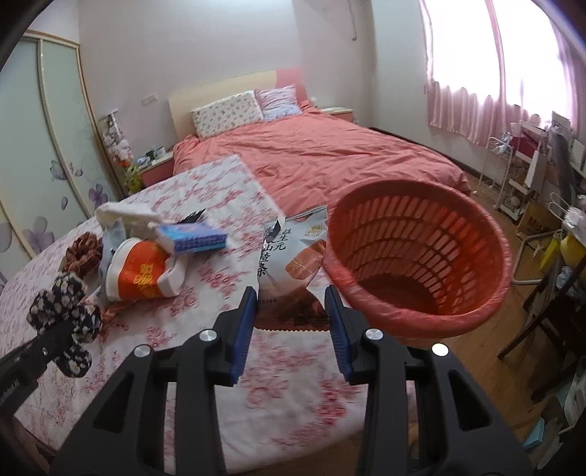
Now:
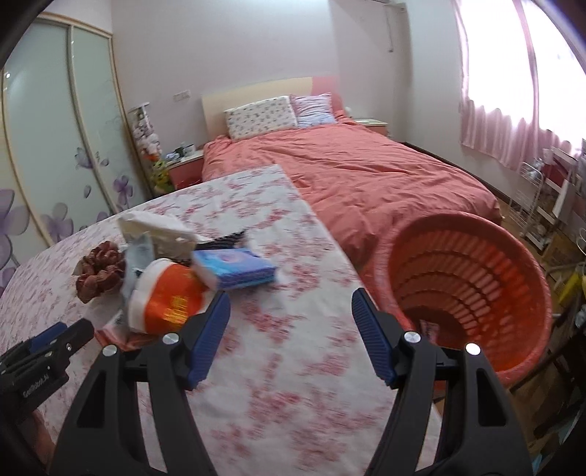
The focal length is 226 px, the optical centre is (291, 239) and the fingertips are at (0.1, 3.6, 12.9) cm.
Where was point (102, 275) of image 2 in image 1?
[83, 259]
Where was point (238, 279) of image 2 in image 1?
[191, 243]
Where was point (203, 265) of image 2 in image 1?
[163, 235]
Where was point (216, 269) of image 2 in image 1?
[173, 236]
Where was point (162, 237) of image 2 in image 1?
[133, 222]
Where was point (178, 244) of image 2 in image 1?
[148, 229]
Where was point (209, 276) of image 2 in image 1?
[168, 243]
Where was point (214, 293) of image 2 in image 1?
[173, 257]
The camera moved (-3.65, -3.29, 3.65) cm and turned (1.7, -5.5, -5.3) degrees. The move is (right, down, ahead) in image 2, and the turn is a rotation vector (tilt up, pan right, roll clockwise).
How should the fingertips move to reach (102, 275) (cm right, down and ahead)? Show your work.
Same point in image 1: (83, 259)
Lens distortion: too large to triangulate
Estimated depth ≈ 18.4 cm
Right of the camera ≈ -21.3 cm
Down from the camera ≈ 4.1 cm
Offset = (right, down, depth) - fingertips = (-21.3, 4.1, 18.4) - (0.1, 3.6, 12.9) = (-21.4, 0.5, 5.5) cm
Would closing now pinch that exact spot? no
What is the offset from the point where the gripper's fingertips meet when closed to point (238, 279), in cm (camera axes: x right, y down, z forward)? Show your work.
Same point in image 1: (191, 243)
Lens distortion: small
Without the rotation = (191, 243) rotated by (-1.7, 5.5, 5.3) degrees = (216, 241)
Disparity in y = 241 - 279 = -38 px
Pixels from centre = 241 - 239 = 2 px
Depth = (focal length × move down - pixels from centre × move ahead) / disparity = (226 × (-3.29) - 2 × 3.65) / (-38) = (-743.54 - 7.3) / (-38) = -750.84 / (-38) = 19.8 cm
Right of the camera ≈ -4.8 cm
Down from the camera ≈ 3.6 cm
Offset = (right, down, depth) - fingertips = (-4.8, 3.6, 19.8) - (0.1, 3.6, 12.9) = (-4.9, 0.0, 6.9) cm
Would closing now pinch that exact spot? no
